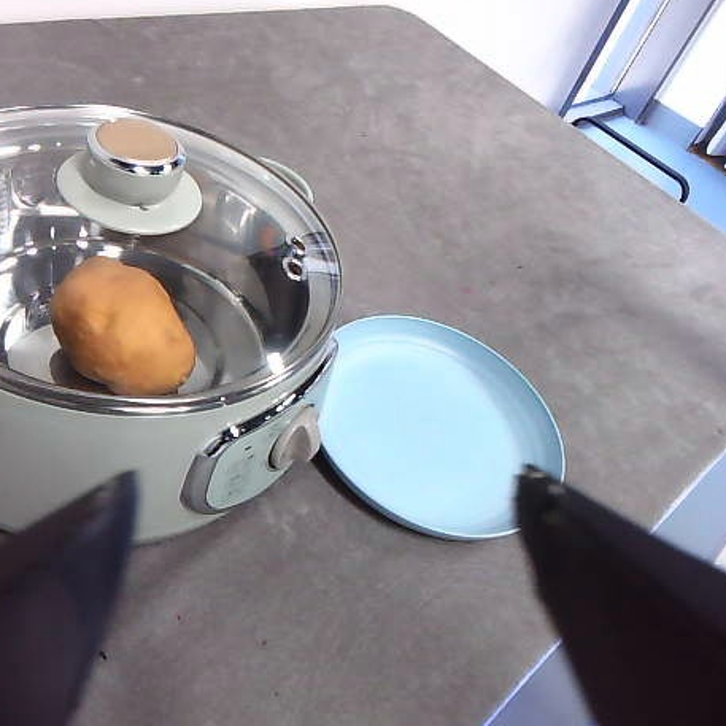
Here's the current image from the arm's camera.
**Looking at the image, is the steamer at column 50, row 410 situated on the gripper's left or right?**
left

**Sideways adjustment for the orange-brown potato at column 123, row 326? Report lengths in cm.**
11.0 centimeters left

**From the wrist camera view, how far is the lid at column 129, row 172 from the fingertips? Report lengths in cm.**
25.0 centimeters

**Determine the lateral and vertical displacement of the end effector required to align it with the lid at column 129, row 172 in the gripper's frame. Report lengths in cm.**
9.3 centimeters left, 2.9 centimeters up

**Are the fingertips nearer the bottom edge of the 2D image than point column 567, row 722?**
no

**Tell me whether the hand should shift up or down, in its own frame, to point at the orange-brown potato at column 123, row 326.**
down

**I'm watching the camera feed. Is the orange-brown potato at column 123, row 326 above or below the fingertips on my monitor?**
above

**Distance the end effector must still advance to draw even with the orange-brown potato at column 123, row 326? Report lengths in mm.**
249 millimeters

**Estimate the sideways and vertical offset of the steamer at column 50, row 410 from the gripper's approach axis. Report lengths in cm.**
11.9 centimeters left, 6.2 centimeters down

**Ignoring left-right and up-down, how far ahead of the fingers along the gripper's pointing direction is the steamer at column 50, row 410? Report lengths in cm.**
16.5 centimeters

